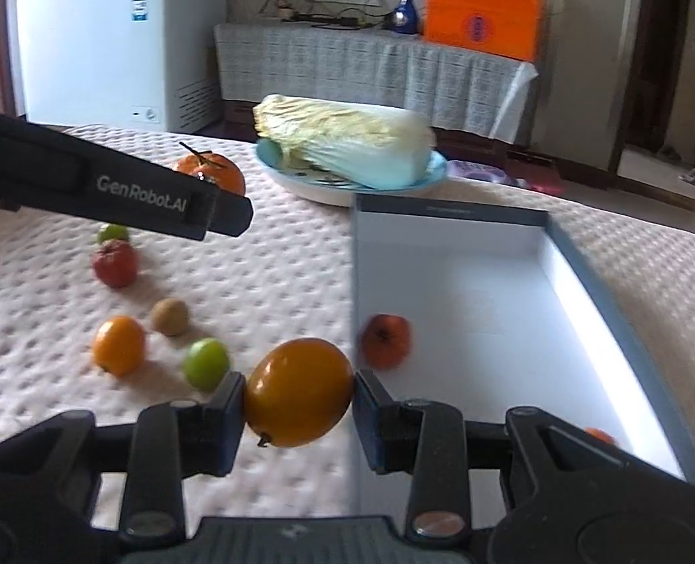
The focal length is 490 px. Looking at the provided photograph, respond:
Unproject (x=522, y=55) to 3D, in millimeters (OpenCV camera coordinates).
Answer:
(623, -768, 1503)

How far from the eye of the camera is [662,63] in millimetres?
2584

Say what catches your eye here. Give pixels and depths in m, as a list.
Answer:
- yellow-orange fruit (299, 390): 0.128 m

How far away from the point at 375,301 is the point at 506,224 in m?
0.15

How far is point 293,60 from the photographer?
5.653ft

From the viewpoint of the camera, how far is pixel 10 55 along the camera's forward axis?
1760 millimetres

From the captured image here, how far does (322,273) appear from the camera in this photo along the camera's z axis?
1.205ft

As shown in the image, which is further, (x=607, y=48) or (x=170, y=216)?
(x=607, y=48)

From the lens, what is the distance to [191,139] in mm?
602

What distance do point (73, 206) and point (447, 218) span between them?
0.33 metres

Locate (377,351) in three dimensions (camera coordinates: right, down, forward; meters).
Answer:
(0.016, 0.037, 0.266)

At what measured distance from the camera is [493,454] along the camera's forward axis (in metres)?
0.09

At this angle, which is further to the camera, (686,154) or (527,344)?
(686,154)

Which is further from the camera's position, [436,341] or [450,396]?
[436,341]

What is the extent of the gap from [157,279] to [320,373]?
0.810 ft

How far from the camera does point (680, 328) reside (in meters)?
0.35

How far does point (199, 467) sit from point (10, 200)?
76mm

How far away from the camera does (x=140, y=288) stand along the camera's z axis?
329 millimetres
